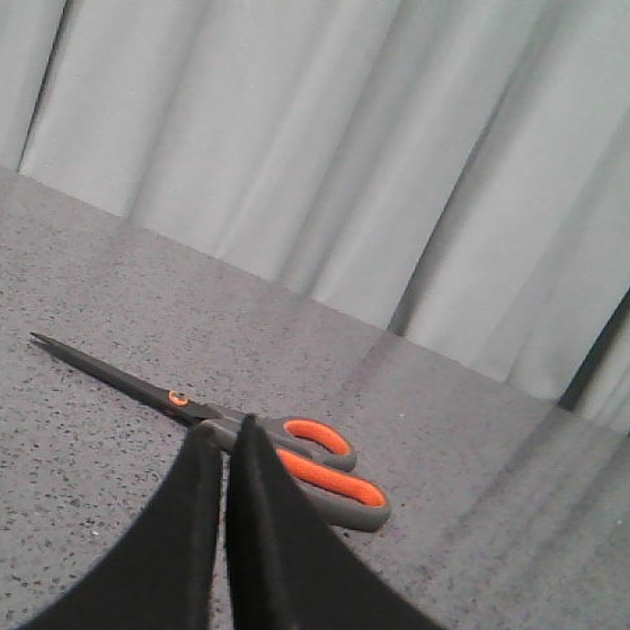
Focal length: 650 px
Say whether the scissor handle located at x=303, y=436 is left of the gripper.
No.
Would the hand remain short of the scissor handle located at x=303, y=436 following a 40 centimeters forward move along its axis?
No.
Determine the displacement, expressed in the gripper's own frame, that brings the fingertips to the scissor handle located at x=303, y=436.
4.7 centimeters right, then 13.8 centimeters down, then 22.0 centimeters forward.
